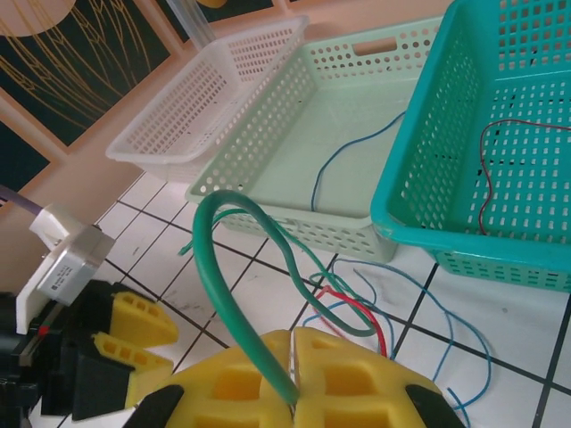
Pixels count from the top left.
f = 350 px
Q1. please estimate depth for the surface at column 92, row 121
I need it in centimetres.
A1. 71.0 centimetres

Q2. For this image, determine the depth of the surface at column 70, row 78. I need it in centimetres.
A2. 66.8 centimetres

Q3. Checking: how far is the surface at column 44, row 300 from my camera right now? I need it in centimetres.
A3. 24.1 centimetres

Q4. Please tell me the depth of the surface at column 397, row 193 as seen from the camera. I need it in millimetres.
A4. 271 millimetres

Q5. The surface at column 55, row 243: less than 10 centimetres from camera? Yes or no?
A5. no

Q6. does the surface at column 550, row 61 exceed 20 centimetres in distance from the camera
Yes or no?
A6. yes

